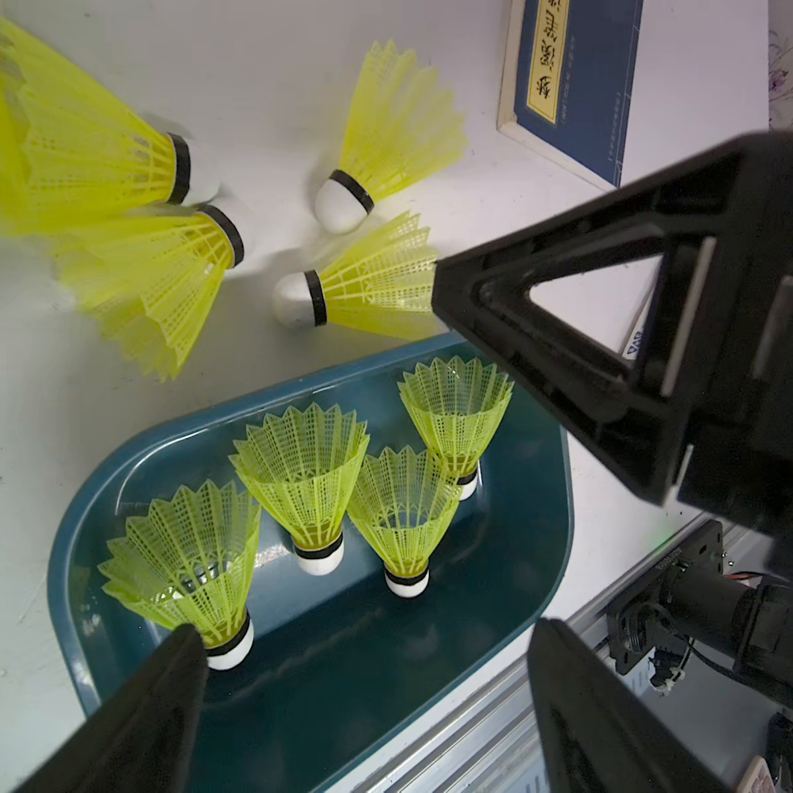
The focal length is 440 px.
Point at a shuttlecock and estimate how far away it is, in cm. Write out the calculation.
Location: (299, 455)
Edge pixels: (236, 470), (349, 495)
Span in pixels = √((349 - 236)² + (495 - 470)²) = 116 px
True span ≈ 5.1 cm
Depth = focal length · true span / span in pixels = 440 · 5.1 / 116 = 19.3 cm
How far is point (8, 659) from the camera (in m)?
0.18
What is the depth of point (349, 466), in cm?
19.8
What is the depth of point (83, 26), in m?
0.18
